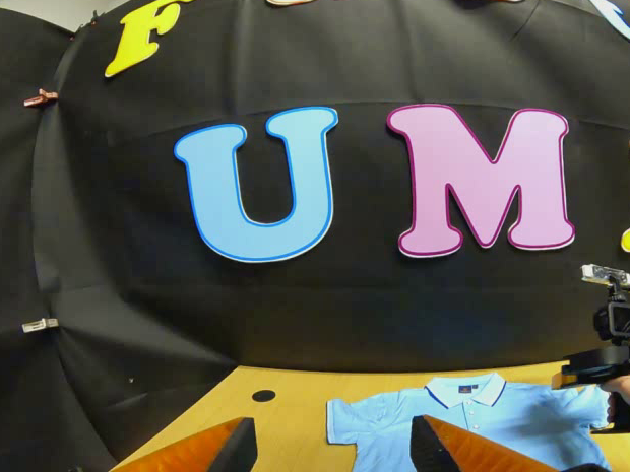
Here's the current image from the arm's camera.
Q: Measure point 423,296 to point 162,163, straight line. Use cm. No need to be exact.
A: 61
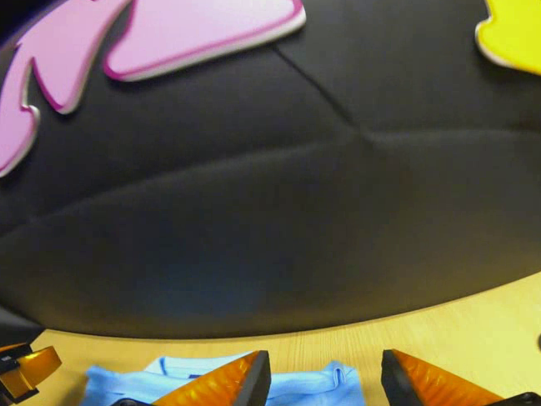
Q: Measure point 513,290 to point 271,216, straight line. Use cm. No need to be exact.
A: 33
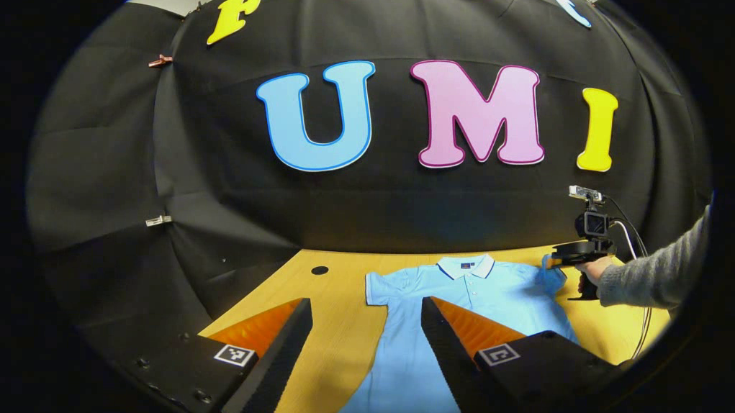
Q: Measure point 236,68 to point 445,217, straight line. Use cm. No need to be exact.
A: 81
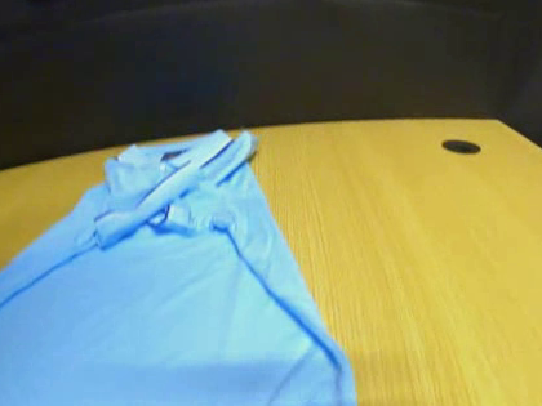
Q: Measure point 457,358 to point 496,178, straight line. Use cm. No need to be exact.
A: 32
